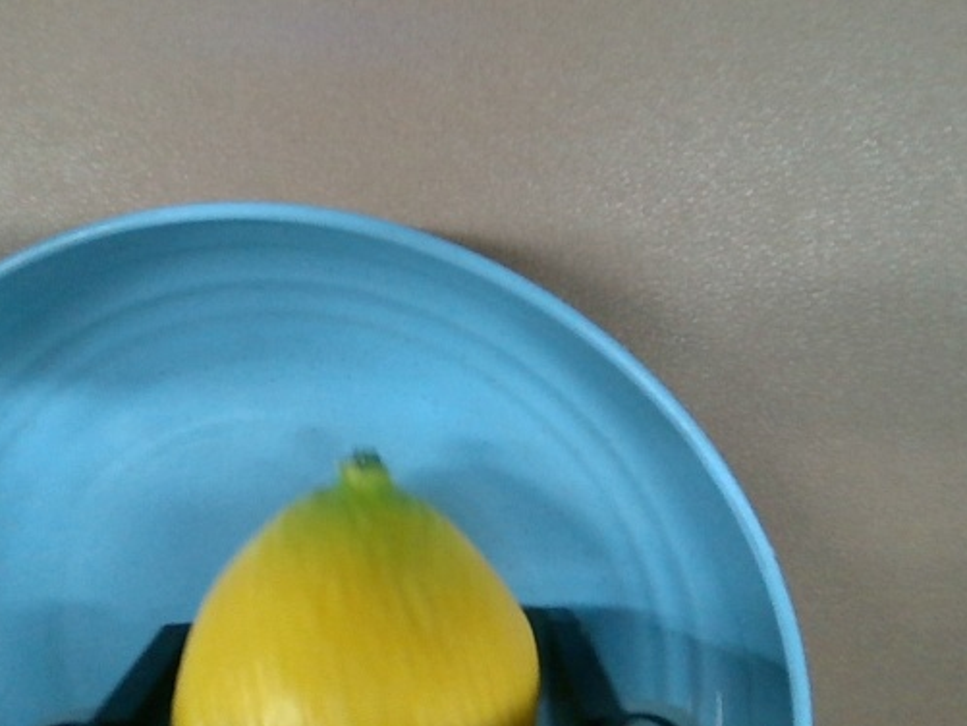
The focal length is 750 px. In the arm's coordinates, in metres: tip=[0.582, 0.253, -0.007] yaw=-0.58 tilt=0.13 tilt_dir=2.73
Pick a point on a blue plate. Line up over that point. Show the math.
Blue plate: pixel (35, 483)
Spot straight below the gripper: (374, 642)
Error right in the image ≈ -0.068 m
Error up in the image ≈ 0.039 m
Image right, in the arm's axes = (cos(yaw), sin(yaw)) = (cos(-0.58), sin(-0.58)) = (0.836, -0.548)
Image up, in the arm's axes = (-sin(yaw), cos(yaw)) = (0.548, 0.836)
Move = error right * image right + error up * image up = -0.068 * (0.836, -0.548) + 0.039 * (0.548, 0.836) = (-0.035, 0.070) m
Target = tip + move = (0.582, 0.253) + (-0.035, 0.070) = (0.547, 0.323) m
Length of the move = sqrt((-0.035)^2 + 0.070^2) = 0.078 m
Lined up to begin with (within 0.02 m)? 0.078 >= 0.02, so no
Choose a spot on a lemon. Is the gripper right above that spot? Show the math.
Lemon: pixel (356, 688)
Spot straight below the gripper: (374, 642)
Error right in the image ≈ 0.009 m (measured in the arm's xy plane; from this camera angle, the point appears left of the landing spot)
Error up in the image ≈ 0.026 m (measured in the arm's xy plane; from this camera angle, the point appears below the landing spot)
Image right, in the arm's axes = (cos(yaw), sin(yaw)) = (cos(-0.58), sin(-0.58)) = (0.836, -0.548)
Image up, in the arm's axes = (-sin(yaw), cos(yaw)) = (0.548, 0.836)
Move = error right * image right + error up * image up = 0.009 * (0.836, -0.548) + 0.026 * (0.548, 0.836) = (0.022, 0.017) m
Target = tip + move = (0.582, 0.253) + (0.022, 0.017) = (0.604, 0.270) m
Length of the move = sqrt(0.022^2 + 0.017^2) = 0.028 m
Lined up (within 0.02 m)? 0.028 >= 0.02, so no
